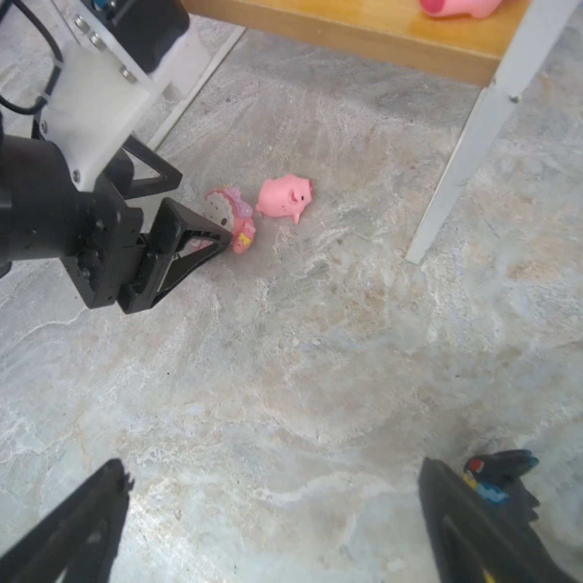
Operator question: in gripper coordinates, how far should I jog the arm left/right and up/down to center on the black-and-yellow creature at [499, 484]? right: 0.118 m and down: 0.077 m
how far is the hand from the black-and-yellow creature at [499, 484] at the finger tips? 0.150 m
